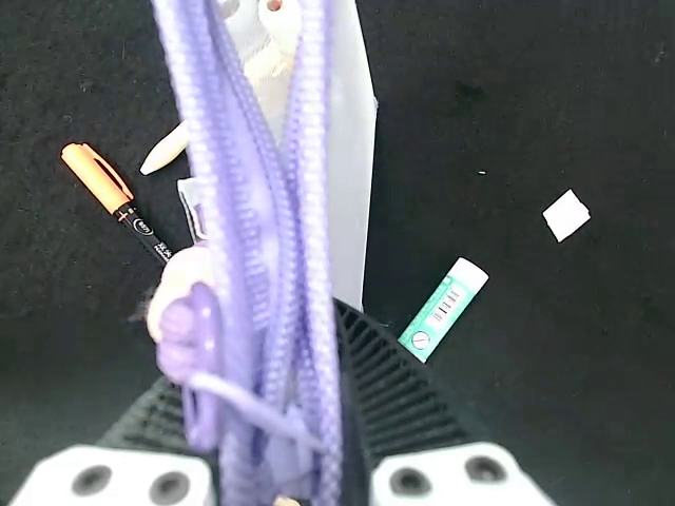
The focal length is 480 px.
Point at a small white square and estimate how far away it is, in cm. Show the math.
Location: (566, 213)
Edge pixels: (550, 228), (581, 202)
Span in the image = √((581 − 550)² + (228 − 202)²) = 40 px
True span ≈ 2.4 cm
Distance = focal length × true span ÷ span in the image = 480 × 2.4 ÷ 40 = 28.8 cm
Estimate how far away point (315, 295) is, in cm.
10.6
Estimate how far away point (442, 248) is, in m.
0.282
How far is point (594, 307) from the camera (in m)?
0.291
